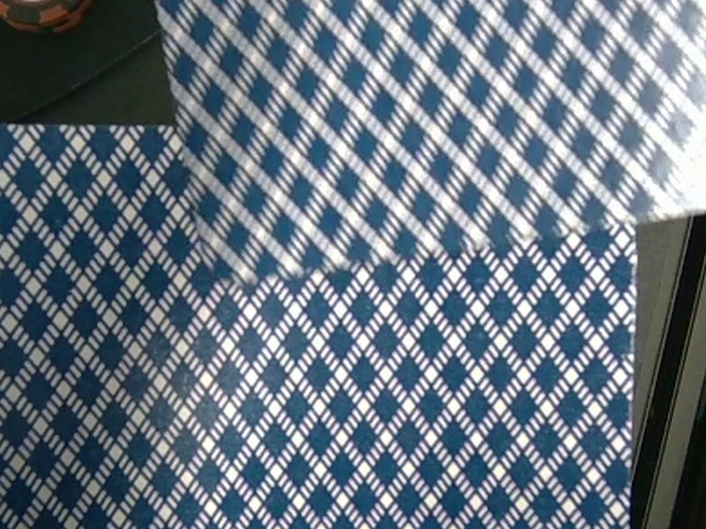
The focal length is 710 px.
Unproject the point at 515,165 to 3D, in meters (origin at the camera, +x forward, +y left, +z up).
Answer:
(0.061, -0.014, 0.008)

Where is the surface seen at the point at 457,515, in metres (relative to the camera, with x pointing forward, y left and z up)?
(0.065, -0.009, -0.023)

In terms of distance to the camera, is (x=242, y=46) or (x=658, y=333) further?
(x=658, y=333)

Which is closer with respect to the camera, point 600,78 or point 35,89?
point 600,78

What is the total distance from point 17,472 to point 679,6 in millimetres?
69

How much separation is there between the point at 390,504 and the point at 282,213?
0.092 ft

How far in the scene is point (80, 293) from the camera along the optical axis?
6.1 cm

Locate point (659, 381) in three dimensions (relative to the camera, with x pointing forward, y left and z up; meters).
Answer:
(0.250, -0.105, -0.041)

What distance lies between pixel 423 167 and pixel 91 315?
0.03 meters

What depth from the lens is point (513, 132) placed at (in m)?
0.06

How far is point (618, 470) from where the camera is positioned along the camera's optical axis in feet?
0.22

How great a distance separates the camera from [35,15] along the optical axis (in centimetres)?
22.3

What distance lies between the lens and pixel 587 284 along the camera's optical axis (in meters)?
0.07

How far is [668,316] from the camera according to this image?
0.819ft

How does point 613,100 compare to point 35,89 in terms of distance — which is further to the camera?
point 35,89

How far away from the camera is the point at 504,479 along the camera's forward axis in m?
0.07

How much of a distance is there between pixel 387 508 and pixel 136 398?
0.081 feet

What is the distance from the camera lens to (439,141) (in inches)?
2.37

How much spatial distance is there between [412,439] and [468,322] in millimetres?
12

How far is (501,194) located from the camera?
61 mm
